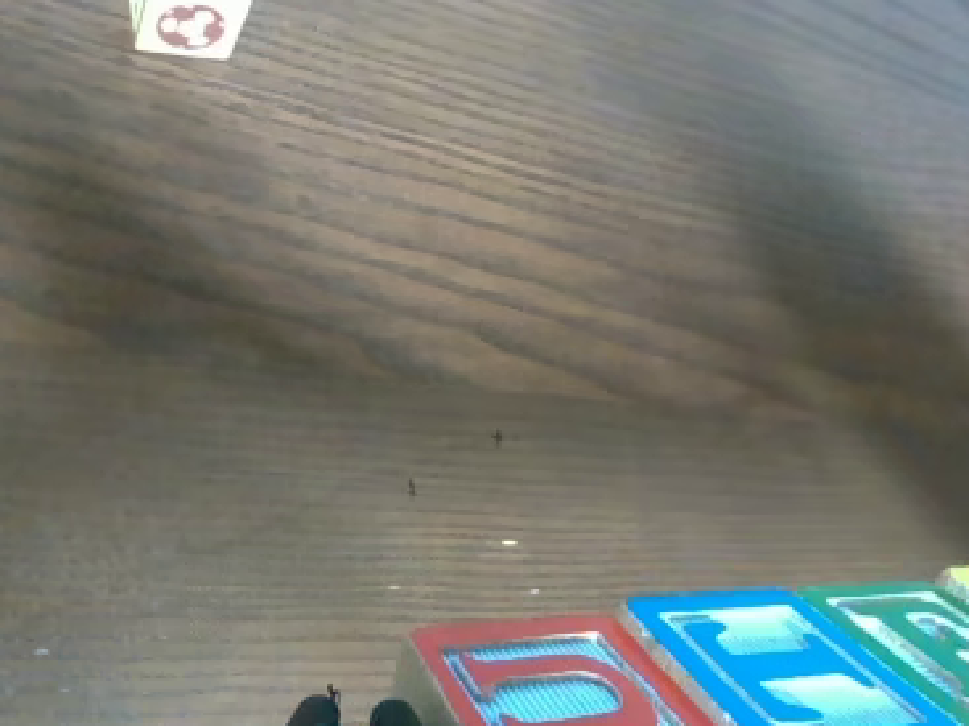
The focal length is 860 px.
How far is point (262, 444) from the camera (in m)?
0.253
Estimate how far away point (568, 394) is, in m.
0.305
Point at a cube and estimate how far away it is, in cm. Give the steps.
Position in the image: (175, 27)
Opposite edges: (130, 11), (246, 11)
Span in pixels = 246 - 130 = 116 px
Actual span: about 3.4 cm
Distance from the camera = focal length * actual span / span in pixels = 860 * 3.4 / 116 = 25.2 cm
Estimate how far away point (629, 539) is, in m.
0.302
